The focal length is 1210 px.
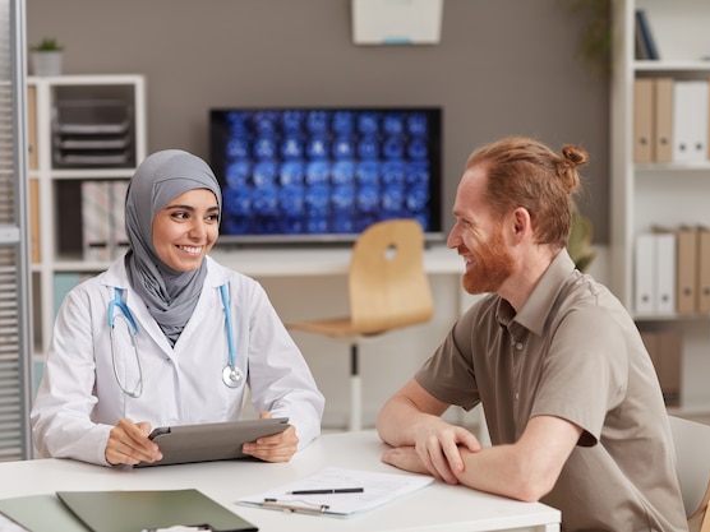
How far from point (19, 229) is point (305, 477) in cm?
145

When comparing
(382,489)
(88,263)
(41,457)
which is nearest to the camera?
(382,489)

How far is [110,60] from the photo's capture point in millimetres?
5579

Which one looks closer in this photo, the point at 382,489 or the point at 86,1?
the point at 382,489

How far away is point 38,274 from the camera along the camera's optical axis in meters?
5.55

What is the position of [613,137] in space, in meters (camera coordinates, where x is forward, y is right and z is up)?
(5.73, 1.23, 0.61)

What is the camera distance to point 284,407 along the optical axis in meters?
2.42

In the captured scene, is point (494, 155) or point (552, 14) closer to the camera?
point (494, 155)

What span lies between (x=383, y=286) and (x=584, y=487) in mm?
2922

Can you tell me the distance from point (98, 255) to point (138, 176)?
2.75 metres

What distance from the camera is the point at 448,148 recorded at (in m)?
5.73

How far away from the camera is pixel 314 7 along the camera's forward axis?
18.4ft

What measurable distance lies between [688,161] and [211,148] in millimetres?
2150

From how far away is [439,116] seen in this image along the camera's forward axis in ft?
18.0

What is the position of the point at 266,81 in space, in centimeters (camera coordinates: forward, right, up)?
(564, -41, 86)

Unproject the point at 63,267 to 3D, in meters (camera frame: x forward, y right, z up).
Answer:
(5.22, -1.26, -0.01)

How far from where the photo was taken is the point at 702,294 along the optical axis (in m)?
5.48

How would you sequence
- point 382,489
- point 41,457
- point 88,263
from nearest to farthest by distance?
1. point 382,489
2. point 41,457
3. point 88,263

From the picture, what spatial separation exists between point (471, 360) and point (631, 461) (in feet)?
1.29

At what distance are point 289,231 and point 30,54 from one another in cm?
145

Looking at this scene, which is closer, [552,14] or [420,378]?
[420,378]

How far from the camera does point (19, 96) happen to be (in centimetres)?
317

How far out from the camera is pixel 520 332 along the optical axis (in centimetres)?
219
